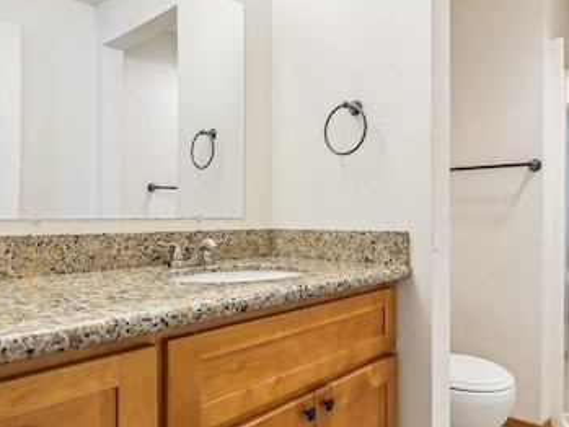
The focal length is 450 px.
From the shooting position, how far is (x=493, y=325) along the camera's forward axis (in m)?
2.22

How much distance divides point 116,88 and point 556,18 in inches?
87.9

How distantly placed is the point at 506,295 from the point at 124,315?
203cm

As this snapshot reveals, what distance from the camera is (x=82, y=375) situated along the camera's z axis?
65 cm

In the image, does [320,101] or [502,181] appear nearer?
[320,101]

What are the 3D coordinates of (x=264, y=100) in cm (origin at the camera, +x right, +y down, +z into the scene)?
(-6, -43, 173)

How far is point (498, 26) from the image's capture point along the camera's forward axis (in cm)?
224

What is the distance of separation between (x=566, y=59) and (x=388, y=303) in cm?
213

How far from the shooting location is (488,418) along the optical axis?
159 centimetres

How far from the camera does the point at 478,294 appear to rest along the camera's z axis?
7.47 feet

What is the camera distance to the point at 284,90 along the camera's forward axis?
1.69 metres

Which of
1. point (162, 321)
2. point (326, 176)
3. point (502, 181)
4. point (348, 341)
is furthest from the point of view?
point (502, 181)

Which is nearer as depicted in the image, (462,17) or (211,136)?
(211,136)

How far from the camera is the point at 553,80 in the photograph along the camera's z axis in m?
2.14

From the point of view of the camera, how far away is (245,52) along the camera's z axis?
167 cm

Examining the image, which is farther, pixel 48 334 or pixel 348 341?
pixel 348 341

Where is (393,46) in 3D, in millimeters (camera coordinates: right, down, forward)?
(336, -504, 1334)

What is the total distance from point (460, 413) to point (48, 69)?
1.74 metres

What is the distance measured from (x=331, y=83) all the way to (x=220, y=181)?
511 millimetres

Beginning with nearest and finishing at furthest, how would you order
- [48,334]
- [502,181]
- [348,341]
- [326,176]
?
[48,334], [348,341], [326,176], [502,181]

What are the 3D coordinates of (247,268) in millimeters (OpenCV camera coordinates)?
(-111, 175, 1439)

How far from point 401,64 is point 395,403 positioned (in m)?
1.00

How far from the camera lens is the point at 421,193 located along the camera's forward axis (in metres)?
1.25
